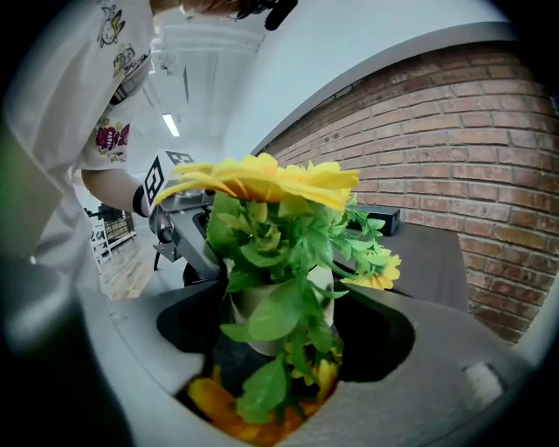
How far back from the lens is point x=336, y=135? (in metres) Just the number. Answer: 0.62
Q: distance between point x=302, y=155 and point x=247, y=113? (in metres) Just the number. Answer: 1.12
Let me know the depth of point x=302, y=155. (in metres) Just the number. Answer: 0.91
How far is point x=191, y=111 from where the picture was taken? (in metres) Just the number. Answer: 2.14
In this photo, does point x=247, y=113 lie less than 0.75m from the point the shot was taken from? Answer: Nope.
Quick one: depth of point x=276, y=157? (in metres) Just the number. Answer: 1.26
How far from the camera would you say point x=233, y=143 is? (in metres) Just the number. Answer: 2.29
